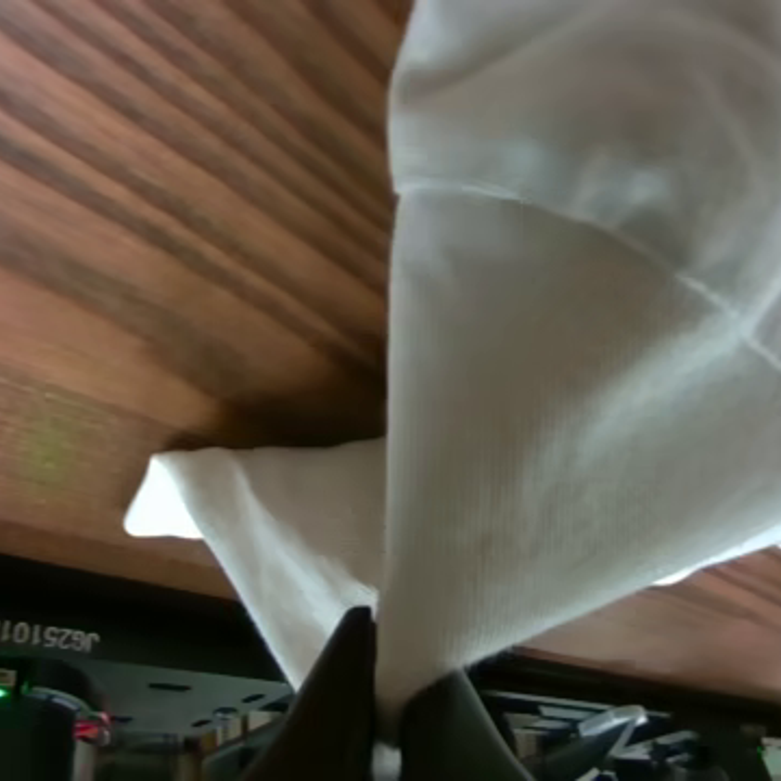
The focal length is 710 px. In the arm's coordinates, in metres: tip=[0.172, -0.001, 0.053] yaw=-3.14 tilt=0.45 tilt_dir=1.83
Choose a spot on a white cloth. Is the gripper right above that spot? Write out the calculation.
White cloth: pixel (743, 280)
Going straight down, the gripper lands at: (347, 293)
Offset right in the picture ≈ 0.080 m
Offset up in the picture ≈ 0.000 m
Picture right, in the arm's axes = (cos(yaw), sin(yaw)) = (cos(-3.14), sin(-3.14)) = (-1.000, -0.002)
Picture up, in the arm's axes = (-sin(yaw), cos(yaw)) = (0.002, -1.000)
Move = offset right * picture right + offset up * picture up = 0.080 * (-1.000, -0.002) + 0.000 * (0.002, -1.000) = (-0.080, 0.000) m
Target = tip + move = (0.172, -0.001) + (-0.080, 0.000) = (0.092, -0.001) m
Length of the move = sqrt((-0.080)^2 + 0.000^2) = 0.080 m
Lined up (within 0.02 m)? 0.080 >= 0.02, so no
